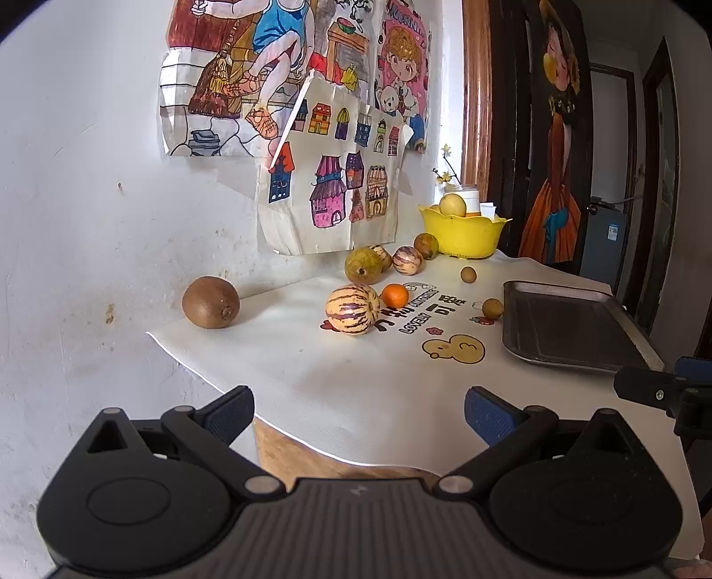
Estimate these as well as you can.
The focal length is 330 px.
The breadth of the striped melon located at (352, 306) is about 0.052 m.
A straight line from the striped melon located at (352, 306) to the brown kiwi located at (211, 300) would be 0.133 m long.
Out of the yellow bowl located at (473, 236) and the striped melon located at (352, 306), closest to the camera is the striped melon.
